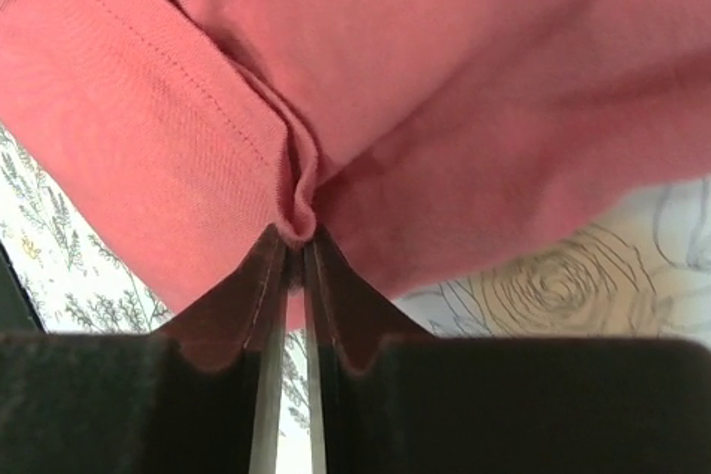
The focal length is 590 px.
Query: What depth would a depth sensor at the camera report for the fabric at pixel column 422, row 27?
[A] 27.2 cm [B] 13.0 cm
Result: [B] 13.0 cm
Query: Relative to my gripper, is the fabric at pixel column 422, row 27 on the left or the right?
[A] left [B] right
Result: [B] right
